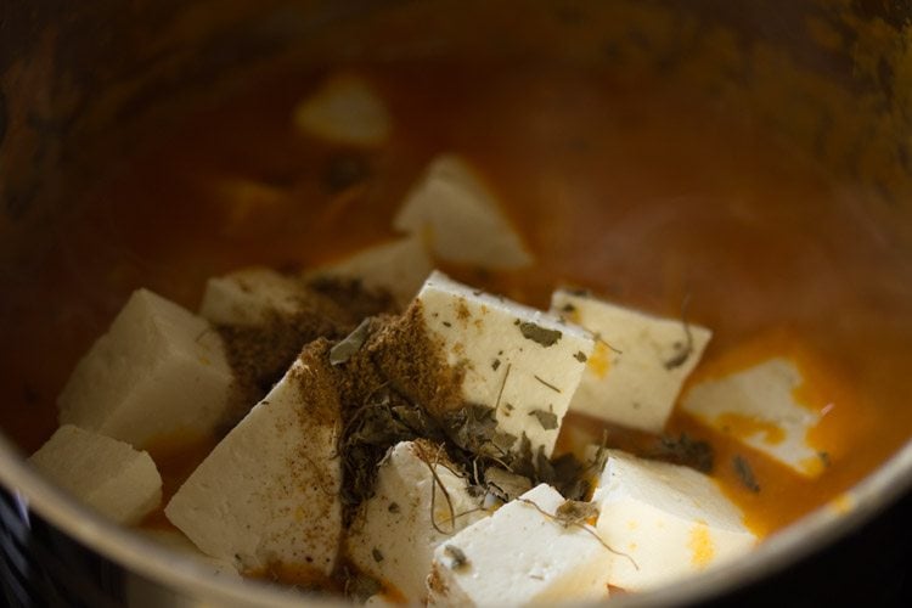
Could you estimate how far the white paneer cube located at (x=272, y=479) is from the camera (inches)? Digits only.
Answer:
9.5
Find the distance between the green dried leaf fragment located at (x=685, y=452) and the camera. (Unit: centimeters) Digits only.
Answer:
25.9
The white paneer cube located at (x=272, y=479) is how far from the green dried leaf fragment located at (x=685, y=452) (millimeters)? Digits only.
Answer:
60
